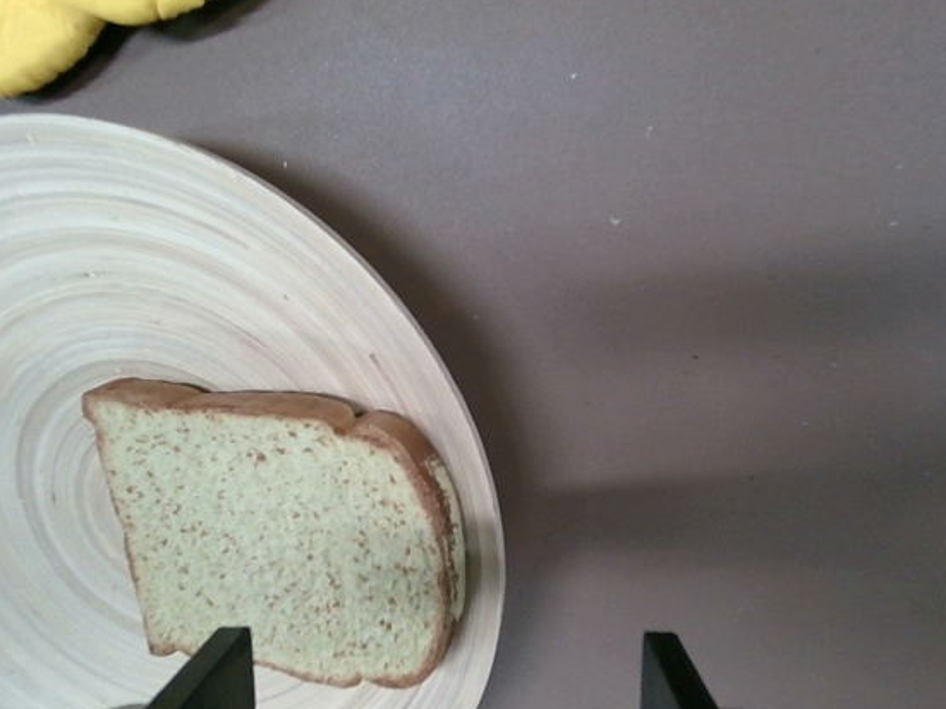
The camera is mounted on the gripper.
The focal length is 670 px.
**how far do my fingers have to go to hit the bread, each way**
Move the gripper 2.3 inches to the left, 0.5 inches up and 2.6 inches forward.

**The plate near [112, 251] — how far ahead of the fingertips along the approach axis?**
The plate: 3.0 inches.

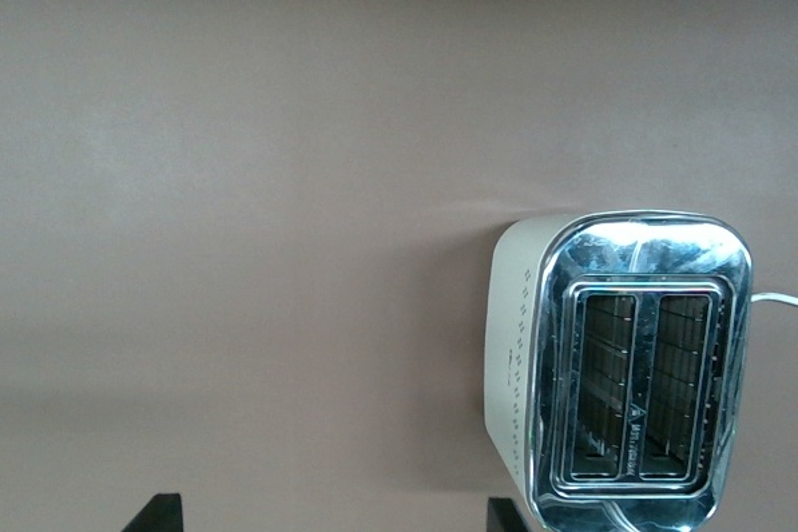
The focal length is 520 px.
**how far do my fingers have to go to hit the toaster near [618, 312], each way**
Move the gripper 7.5 inches to the right, 1.6 inches up and 8.4 inches forward.

